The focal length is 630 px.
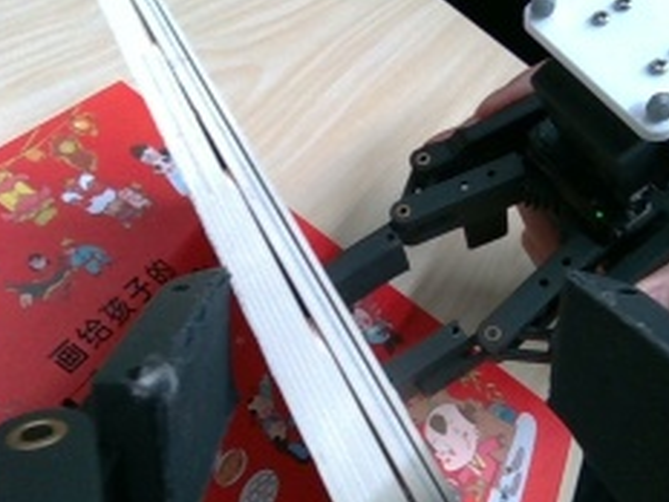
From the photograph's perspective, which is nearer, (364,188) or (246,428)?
(246,428)

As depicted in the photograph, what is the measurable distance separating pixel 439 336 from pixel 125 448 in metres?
0.145

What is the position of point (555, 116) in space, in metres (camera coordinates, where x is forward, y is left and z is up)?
(0.198, -0.070, 0.042)

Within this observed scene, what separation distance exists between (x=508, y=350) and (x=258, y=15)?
25.8 cm

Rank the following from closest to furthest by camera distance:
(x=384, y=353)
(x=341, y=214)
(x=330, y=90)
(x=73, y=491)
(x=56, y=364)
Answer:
(x=73, y=491) → (x=56, y=364) → (x=384, y=353) → (x=341, y=214) → (x=330, y=90)

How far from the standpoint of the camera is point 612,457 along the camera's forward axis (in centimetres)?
8.5

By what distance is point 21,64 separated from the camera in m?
0.269

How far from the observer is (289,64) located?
351mm

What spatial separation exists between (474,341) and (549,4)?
10.1cm

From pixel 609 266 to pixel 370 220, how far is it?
12.4cm

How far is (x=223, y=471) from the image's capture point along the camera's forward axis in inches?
7.55

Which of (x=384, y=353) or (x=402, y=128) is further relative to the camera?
(x=402, y=128)

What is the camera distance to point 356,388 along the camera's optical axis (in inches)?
4.39

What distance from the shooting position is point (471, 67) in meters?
0.438

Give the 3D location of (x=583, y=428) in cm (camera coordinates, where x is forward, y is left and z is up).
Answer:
(9.2, -3.7, -2.7)

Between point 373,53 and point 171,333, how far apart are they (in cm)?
34.7

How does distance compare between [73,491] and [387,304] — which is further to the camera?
[387,304]

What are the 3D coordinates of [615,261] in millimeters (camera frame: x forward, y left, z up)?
(204, -92, -3)

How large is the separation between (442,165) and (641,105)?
82mm

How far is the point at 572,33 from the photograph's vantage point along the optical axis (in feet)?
0.547

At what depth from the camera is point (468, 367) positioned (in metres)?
0.206

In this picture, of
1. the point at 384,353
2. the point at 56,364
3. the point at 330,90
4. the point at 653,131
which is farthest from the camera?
the point at 330,90

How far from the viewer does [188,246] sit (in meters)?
0.236
